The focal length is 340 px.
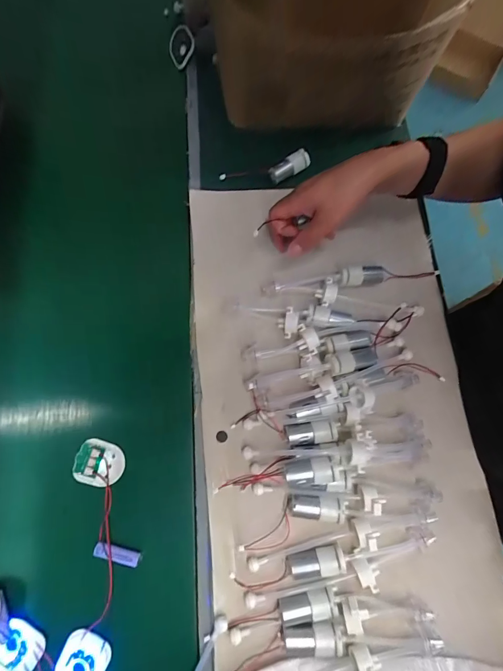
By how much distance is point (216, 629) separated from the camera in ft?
1.150

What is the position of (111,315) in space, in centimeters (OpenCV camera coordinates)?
(-32.9, -4.8, 79.6)

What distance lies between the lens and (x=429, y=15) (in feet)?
1.110

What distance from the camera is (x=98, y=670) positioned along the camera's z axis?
1.153 ft

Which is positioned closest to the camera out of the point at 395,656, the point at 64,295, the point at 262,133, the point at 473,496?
the point at 395,656

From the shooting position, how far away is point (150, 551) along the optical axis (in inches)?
22.53

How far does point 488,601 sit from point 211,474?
335mm

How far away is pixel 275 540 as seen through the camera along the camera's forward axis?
0.377m

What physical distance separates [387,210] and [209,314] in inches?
11.64

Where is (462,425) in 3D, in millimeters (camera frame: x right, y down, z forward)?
(260, 110, 416)

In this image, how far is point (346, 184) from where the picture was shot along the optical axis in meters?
0.388

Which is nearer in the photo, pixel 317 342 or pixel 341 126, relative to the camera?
pixel 317 342

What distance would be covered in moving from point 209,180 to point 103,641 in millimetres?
571

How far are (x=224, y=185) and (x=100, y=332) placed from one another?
1.562 ft

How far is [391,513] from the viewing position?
1.261 ft

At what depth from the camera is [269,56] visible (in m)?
0.421

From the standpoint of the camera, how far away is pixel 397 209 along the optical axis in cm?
48.5

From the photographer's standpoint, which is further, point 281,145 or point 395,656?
point 281,145

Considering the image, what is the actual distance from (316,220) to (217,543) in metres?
0.387

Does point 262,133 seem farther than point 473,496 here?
Yes

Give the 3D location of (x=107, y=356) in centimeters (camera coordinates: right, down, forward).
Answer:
(-34.4, 5.0, 80.7)

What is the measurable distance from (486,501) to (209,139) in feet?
2.043

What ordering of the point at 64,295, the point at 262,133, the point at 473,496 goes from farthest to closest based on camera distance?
the point at 64,295 → the point at 262,133 → the point at 473,496
